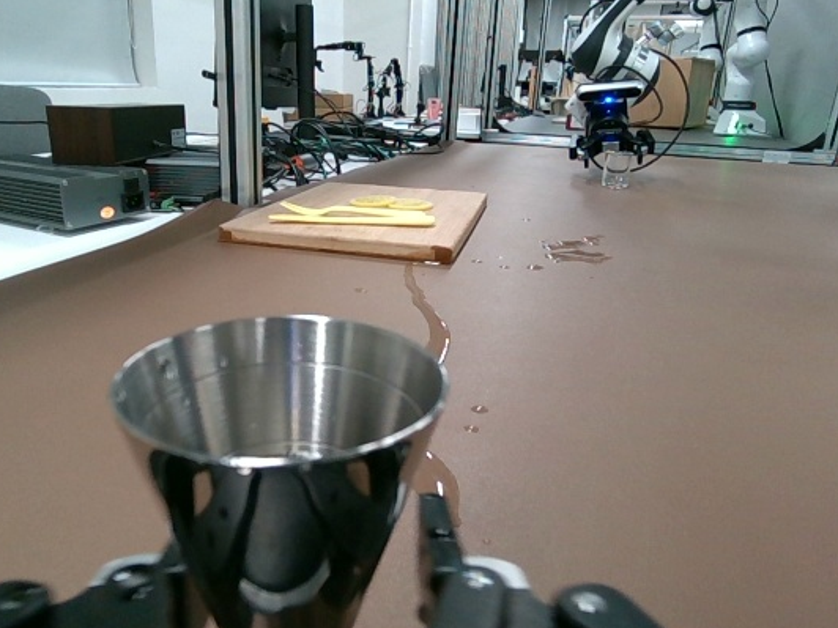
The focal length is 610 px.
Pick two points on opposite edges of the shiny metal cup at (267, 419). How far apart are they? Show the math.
Real size ≈ 5.4 cm
Opposite edges: (198, 588), (311, 316)
Size in the image = √((311 - 198)² + (588 - 316)²) = 295 px
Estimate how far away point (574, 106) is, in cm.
111.9
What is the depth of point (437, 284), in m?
0.50
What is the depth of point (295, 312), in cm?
43.4
